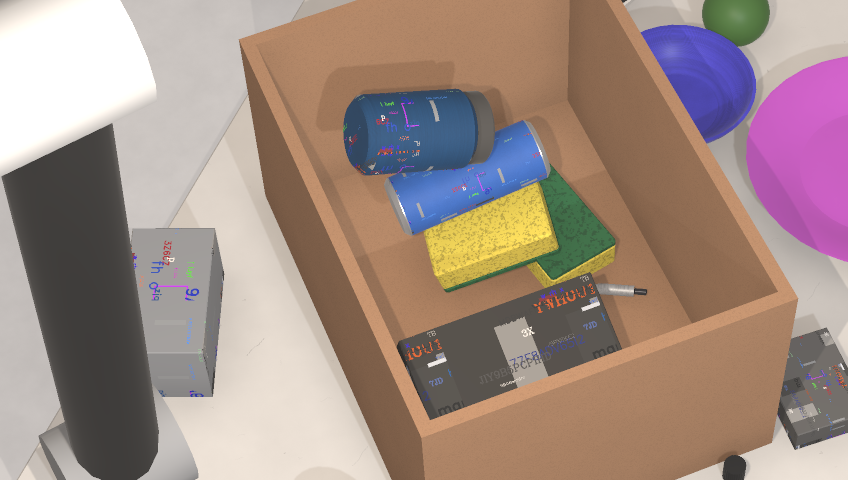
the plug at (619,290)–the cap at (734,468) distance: 0.20 meters.
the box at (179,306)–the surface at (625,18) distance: 0.43 meters.
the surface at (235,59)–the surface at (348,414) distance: 1.17 meters.
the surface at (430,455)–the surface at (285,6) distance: 1.47 meters.
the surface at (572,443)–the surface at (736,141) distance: 0.43 meters.
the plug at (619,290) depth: 1.91 meters.
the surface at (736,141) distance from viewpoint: 2.00 meters.
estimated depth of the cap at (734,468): 1.80 meters.
